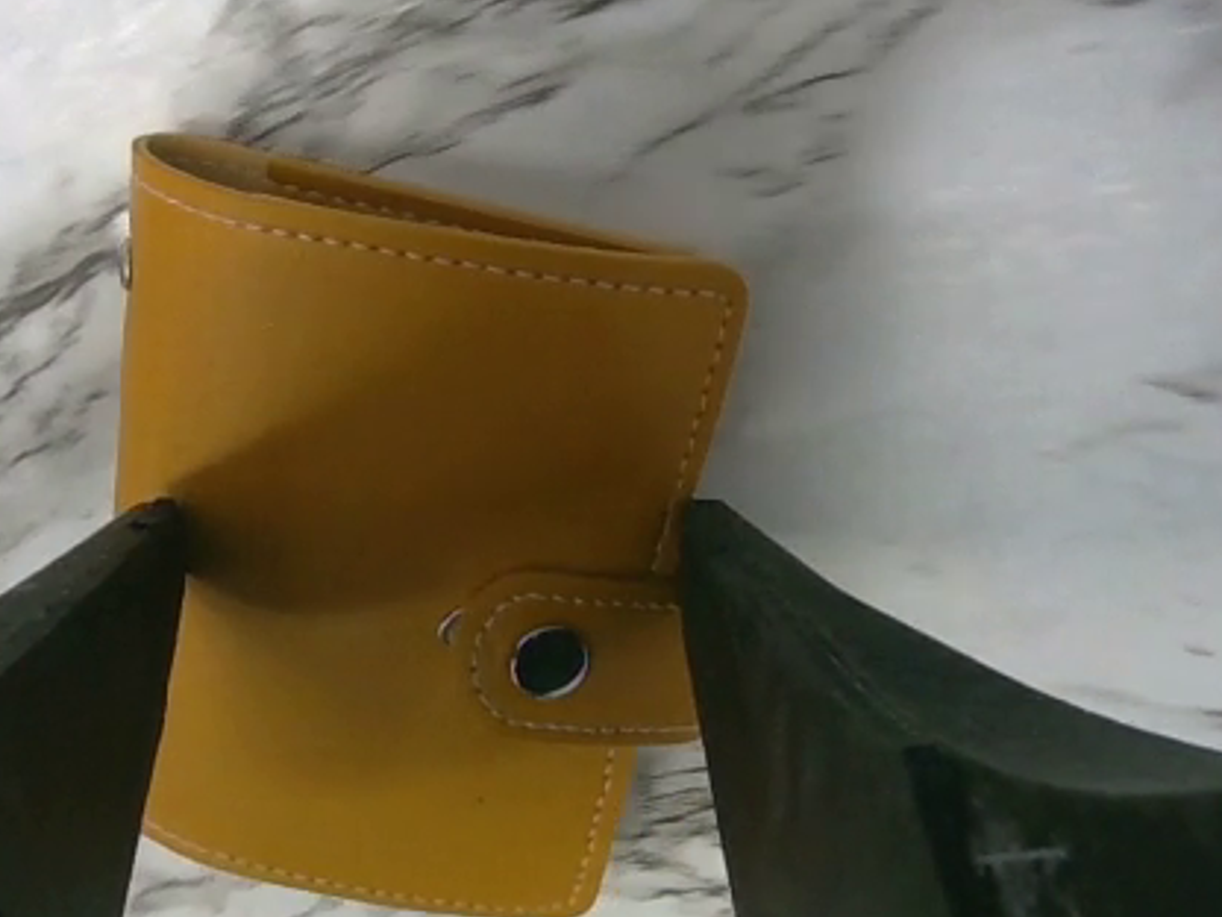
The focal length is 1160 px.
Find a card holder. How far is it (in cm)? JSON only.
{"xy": [415, 401], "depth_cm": 13.3}
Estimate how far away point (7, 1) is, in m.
0.14
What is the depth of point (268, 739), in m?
0.15
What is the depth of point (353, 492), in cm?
13.9
